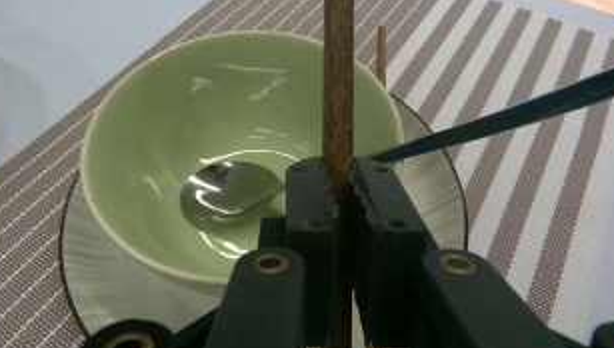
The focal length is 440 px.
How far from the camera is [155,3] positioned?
338 millimetres

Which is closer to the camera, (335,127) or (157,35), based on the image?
(335,127)

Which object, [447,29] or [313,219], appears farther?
[447,29]

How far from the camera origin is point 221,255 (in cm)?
20.0

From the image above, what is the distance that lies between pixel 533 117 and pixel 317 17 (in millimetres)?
232

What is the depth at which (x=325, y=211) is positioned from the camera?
3.16 inches

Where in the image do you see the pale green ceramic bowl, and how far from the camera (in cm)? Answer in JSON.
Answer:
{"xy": [165, 131], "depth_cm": 20.4}

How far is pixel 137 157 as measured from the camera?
191mm

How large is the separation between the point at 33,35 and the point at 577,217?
0.377 meters

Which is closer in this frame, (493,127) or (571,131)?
(493,127)

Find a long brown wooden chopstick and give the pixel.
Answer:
(337, 51)

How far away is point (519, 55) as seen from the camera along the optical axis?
0.999 feet

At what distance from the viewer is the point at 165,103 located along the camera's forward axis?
0.199 m

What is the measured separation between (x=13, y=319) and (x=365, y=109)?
0.184 m

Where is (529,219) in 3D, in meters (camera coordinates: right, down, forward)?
(0.116, 0.024, 0.229)

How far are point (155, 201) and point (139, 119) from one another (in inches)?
1.50

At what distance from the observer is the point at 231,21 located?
0.325m

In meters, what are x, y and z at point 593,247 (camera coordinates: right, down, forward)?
(0.144, 0.037, 0.221)

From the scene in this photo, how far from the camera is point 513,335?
2.17 inches
